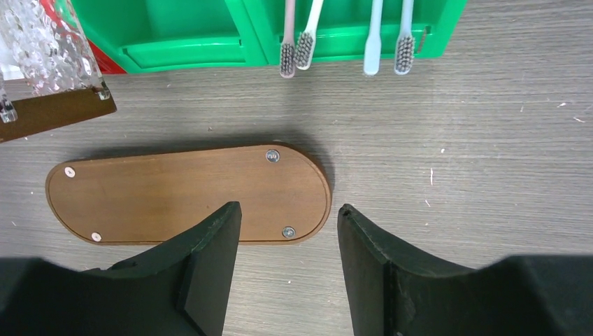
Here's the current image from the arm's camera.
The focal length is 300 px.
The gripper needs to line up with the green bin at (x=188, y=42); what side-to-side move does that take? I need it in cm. left 7.2
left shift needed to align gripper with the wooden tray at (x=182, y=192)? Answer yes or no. yes
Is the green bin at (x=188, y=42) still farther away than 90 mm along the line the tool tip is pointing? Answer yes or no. yes
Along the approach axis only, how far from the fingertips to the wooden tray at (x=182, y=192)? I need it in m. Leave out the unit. 0.089
